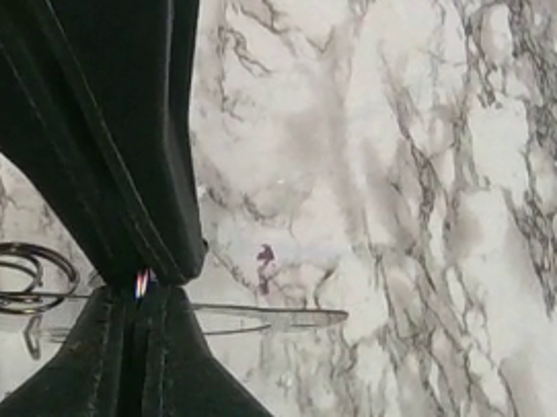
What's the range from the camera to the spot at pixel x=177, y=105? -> About 5.4 inches.
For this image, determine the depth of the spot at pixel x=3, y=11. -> Roughly 3.8 inches from the viewpoint.
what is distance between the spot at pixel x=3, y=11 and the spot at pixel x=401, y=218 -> Best guess: 14.1 inches.
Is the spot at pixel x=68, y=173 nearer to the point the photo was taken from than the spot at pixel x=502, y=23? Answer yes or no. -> yes
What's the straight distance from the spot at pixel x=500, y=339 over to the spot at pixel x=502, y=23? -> About 7.3 inches apart.
